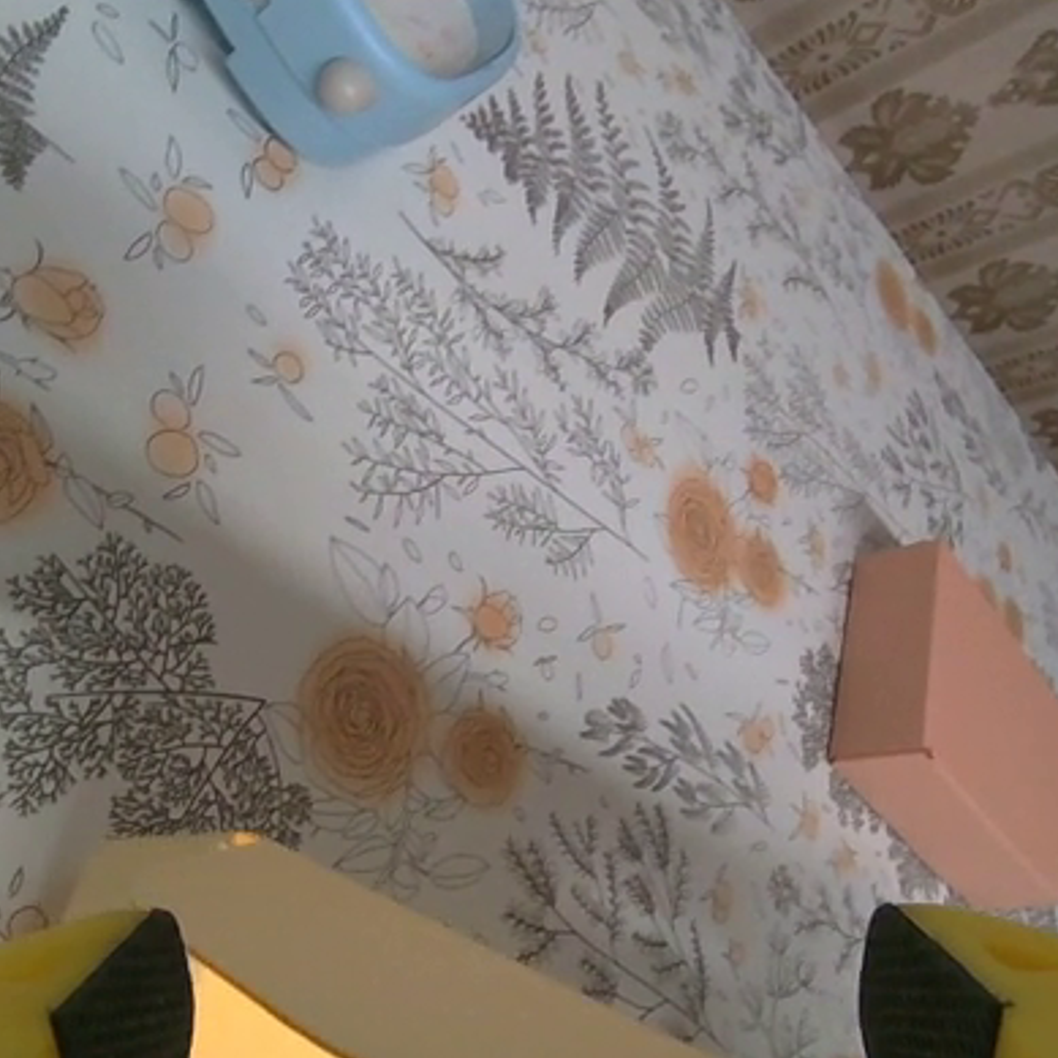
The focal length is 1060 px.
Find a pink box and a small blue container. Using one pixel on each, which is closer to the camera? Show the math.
Pink box: pixel (950, 730), depth: about 41.8 cm
Small blue container: pixel (311, 58), depth: about 24.2 cm
Compare the depths: 24.2 < 41.8
Closer to the camera: small blue container
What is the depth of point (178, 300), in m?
0.24
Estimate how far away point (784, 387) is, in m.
0.46
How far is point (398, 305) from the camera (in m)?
0.30
